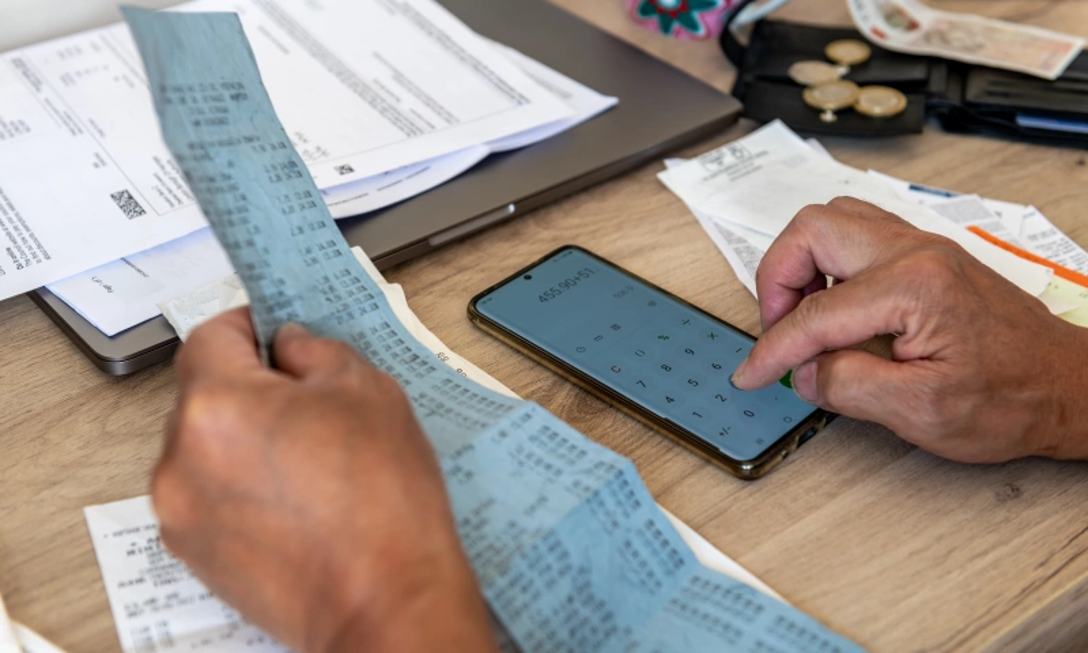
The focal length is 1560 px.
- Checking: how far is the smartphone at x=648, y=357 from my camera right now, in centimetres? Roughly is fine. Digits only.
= 66
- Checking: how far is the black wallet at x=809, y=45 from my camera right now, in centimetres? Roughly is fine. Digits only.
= 89
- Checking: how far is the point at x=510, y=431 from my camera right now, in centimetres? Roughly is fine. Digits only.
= 59
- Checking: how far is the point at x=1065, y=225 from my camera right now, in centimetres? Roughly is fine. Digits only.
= 77
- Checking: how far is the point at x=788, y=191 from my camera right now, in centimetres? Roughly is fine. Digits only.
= 78
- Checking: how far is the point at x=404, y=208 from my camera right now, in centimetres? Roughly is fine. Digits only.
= 75
